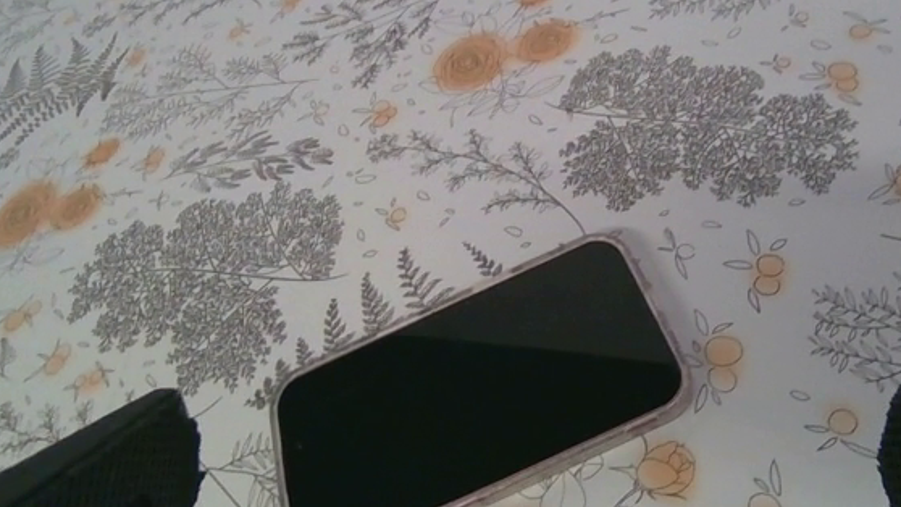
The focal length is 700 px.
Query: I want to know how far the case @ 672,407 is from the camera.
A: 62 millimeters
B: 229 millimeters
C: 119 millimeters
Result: B
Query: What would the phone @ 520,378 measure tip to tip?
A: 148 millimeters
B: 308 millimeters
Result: A
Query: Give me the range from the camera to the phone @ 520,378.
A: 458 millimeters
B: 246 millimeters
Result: B
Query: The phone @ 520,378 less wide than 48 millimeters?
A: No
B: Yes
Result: A
